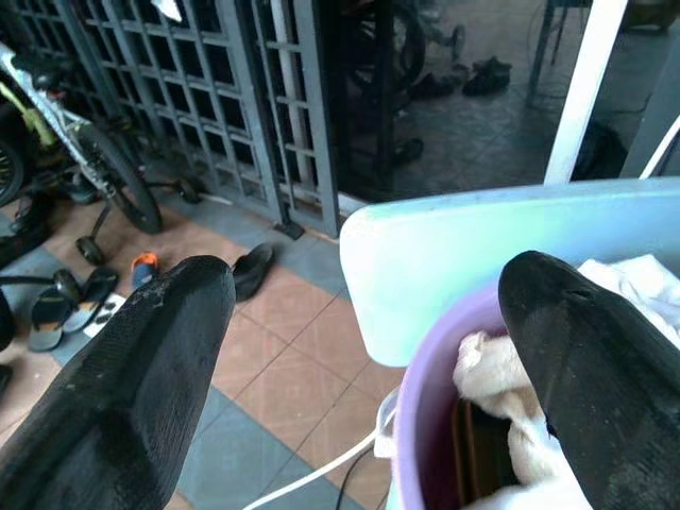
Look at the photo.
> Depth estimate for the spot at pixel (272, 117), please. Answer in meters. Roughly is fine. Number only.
1.12
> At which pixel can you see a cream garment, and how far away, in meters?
(494, 367), 0.33 m
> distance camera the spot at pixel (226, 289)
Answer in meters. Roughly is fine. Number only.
0.10
